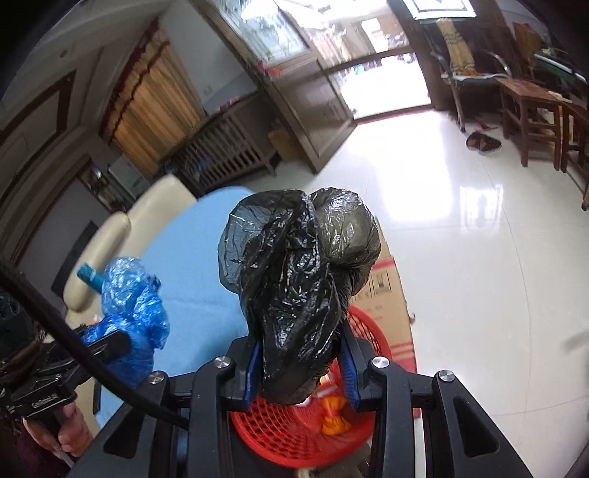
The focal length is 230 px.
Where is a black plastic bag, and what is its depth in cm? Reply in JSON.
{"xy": [272, 257], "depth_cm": 8.8}
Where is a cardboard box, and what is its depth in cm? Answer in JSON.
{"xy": [381, 298], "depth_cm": 42.3}
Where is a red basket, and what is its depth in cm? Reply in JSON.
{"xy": [287, 435], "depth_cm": 25.8}
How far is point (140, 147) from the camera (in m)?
3.027
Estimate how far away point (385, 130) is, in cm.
175.4
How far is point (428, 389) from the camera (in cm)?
6.3
